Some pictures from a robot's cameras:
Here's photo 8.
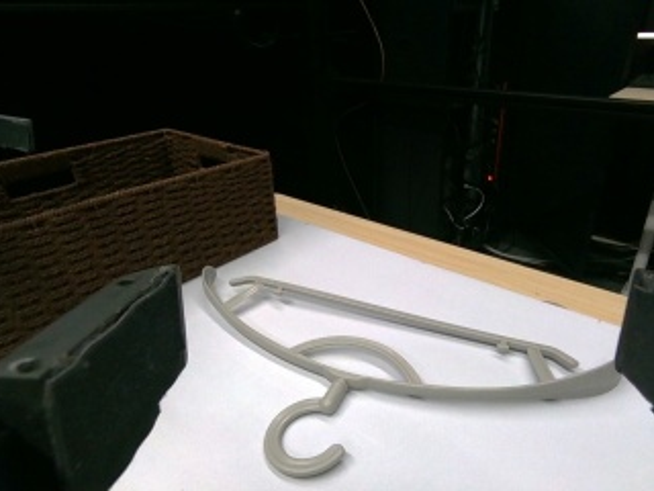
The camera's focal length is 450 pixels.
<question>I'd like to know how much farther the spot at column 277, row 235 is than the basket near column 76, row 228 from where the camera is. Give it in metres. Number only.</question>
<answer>0.187</answer>
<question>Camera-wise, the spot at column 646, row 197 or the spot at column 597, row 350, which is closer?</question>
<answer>spot at column 597, row 350</answer>
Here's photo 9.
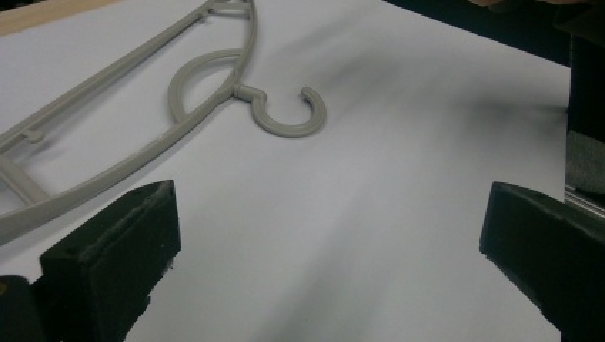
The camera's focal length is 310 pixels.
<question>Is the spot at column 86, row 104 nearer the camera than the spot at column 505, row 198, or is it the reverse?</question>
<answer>spot at column 505, row 198</answer>
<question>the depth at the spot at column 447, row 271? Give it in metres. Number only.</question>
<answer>0.200</answer>
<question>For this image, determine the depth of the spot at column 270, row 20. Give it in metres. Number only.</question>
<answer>0.384</answer>
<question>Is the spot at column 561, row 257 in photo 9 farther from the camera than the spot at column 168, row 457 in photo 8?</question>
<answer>No.</answer>
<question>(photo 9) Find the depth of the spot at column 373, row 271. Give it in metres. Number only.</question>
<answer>0.193</answer>
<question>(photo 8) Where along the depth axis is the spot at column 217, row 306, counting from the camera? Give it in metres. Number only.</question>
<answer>0.470</answer>
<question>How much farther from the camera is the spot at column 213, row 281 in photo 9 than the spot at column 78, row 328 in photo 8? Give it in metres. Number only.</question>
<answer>0.105</answer>
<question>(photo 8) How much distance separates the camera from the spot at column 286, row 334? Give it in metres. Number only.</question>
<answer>0.432</answer>
